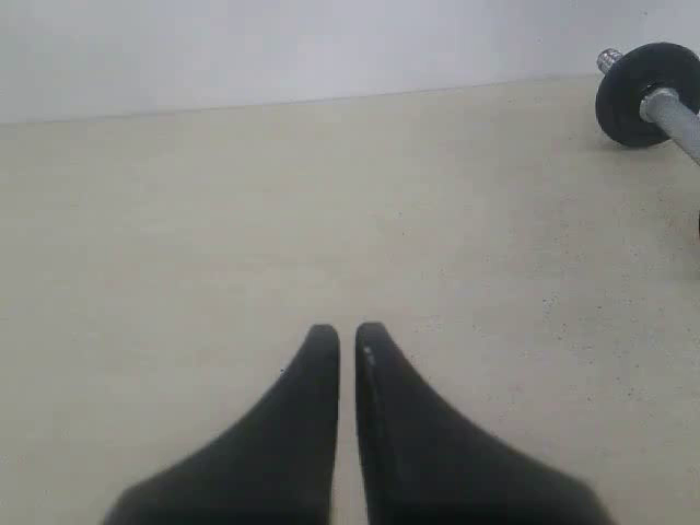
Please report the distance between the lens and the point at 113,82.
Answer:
59.9 centimeters or so.
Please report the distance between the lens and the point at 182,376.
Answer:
32.3 centimeters or so.
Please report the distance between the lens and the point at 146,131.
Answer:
57.8 centimeters or so.
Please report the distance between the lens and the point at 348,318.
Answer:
35.2 centimeters or so.
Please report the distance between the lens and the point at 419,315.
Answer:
35.2 centimeters or so.
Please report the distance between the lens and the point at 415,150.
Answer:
51.6 centimeters or so.
